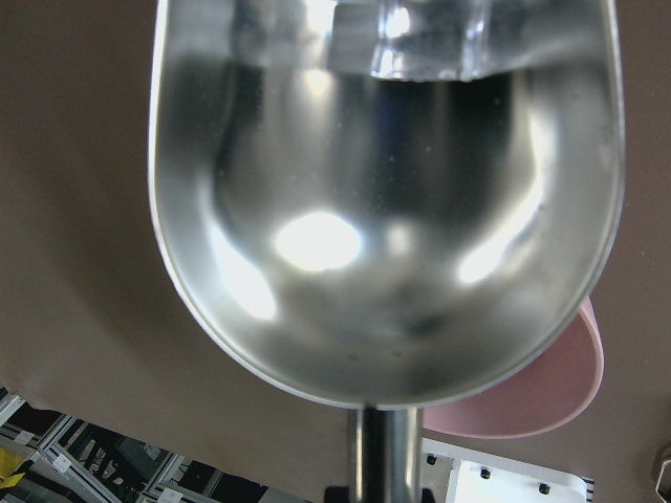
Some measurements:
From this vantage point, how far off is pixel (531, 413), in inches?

Looks like 12.8 in.

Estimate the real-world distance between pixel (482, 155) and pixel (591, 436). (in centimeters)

Best guess: 43.0 cm.

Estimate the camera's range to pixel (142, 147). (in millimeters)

Somewhere near 431 mm.

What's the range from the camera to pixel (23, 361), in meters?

I'd say 1.028 m.

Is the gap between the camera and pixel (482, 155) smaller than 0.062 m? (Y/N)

N.

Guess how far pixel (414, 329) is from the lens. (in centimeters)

10.9 cm from the camera.

